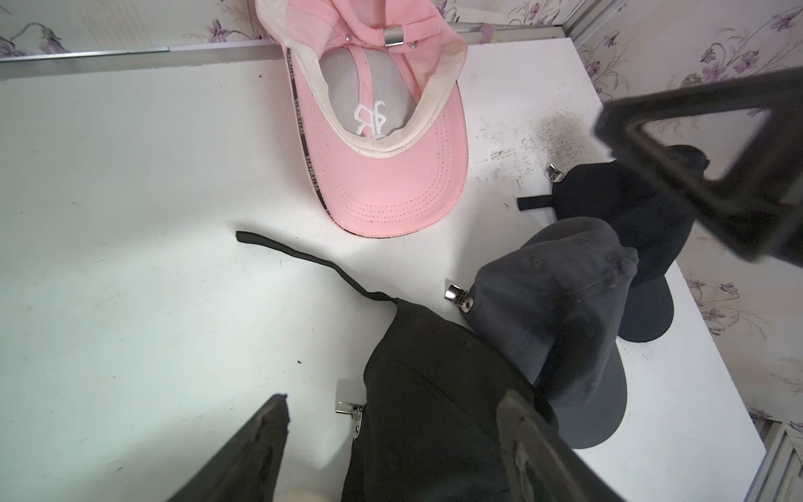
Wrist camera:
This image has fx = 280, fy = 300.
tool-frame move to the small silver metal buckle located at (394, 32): Left 0.2 cm; up 14.5 cm; forward 31.1 cm.
